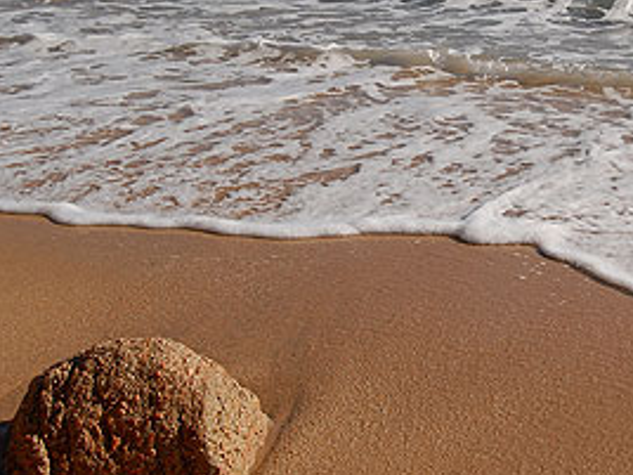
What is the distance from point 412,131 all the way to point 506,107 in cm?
66

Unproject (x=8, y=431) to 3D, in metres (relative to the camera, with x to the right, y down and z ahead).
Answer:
(-0.77, 0.48, 2.71)

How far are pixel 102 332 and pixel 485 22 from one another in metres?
4.91

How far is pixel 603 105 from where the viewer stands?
5233 millimetres

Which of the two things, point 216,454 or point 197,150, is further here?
point 197,150

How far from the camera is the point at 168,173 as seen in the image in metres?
4.53

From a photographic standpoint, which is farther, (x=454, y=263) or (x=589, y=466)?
(x=454, y=263)

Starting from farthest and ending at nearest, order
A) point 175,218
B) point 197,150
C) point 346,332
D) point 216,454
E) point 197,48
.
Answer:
point 197,48, point 197,150, point 175,218, point 346,332, point 216,454

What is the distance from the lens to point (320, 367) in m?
3.00

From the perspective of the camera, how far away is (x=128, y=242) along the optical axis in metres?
3.88

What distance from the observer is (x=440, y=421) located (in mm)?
2702

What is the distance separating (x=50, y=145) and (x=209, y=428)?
293 cm

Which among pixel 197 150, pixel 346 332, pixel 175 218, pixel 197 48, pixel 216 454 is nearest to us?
pixel 216 454

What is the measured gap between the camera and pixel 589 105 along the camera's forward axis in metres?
5.24

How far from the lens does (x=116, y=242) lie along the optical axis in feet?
12.7

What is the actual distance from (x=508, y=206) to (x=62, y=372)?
6.82 feet

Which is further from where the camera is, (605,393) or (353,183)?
(353,183)

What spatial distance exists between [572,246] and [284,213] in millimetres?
1150

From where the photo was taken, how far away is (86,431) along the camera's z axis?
7.83ft

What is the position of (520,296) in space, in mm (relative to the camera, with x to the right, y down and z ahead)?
(677, 194, 3317)

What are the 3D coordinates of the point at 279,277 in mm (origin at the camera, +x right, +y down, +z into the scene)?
(-121, 133, 3535)

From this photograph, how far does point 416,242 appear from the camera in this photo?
3762 mm

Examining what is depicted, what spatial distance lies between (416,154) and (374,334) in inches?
63.9
